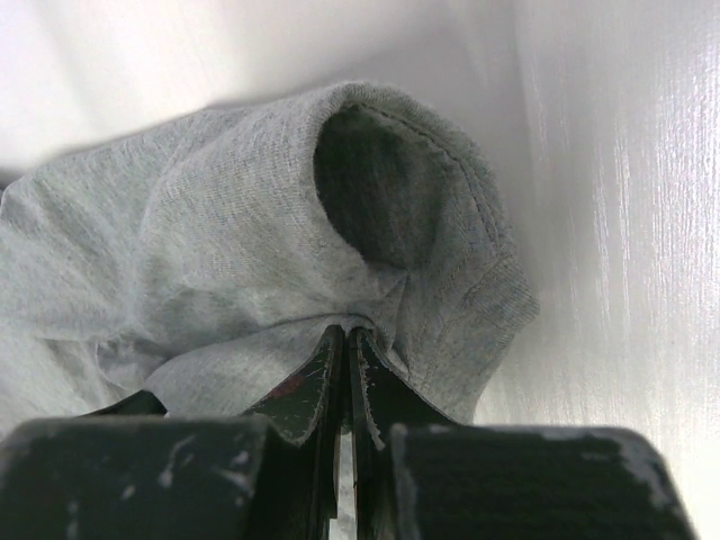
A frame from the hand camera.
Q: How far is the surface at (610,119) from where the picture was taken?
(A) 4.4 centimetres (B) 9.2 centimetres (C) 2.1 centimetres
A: (B) 9.2 centimetres
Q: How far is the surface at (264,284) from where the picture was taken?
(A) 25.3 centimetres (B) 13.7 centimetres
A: (B) 13.7 centimetres
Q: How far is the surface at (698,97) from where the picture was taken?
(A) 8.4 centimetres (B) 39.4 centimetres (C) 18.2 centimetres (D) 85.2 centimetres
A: (A) 8.4 centimetres
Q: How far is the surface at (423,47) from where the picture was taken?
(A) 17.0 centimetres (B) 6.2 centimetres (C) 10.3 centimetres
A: (C) 10.3 centimetres
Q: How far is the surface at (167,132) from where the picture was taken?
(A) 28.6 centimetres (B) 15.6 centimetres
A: (B) 15.6 centimetres
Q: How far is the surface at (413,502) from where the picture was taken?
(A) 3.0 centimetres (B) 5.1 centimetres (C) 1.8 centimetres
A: (A) 3.0 centimetres
